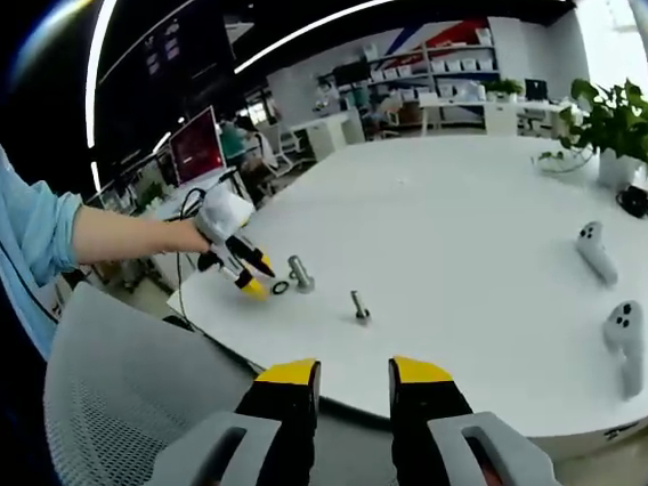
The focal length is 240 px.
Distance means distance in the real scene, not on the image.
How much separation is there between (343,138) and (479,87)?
2.242 m

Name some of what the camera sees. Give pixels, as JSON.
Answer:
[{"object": "light-blue sleeve", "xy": [27, 236]}]

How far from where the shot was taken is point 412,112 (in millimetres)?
4134

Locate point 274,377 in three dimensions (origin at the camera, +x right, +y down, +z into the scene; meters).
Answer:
(-0.021, 0.055, 0.087)

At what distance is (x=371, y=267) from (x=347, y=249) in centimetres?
8.3

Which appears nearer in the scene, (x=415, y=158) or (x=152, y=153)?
(x=415, y=158)

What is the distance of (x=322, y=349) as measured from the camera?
0.308 m

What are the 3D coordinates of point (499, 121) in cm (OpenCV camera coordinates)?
(192.8, -141.8, 194.0)

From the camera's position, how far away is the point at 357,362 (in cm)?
27.5

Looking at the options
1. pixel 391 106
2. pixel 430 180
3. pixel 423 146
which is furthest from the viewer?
pixel 391 106

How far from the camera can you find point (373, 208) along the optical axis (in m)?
0.585

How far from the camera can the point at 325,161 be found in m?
1.139

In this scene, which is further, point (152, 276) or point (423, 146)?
point (152, 276)

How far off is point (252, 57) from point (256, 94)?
3.942 feet

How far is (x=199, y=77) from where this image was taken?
355.8 centimetres

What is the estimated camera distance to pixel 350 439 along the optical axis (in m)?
0.196

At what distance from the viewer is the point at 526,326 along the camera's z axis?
212 millimetres

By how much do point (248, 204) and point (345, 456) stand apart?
0.369 meters
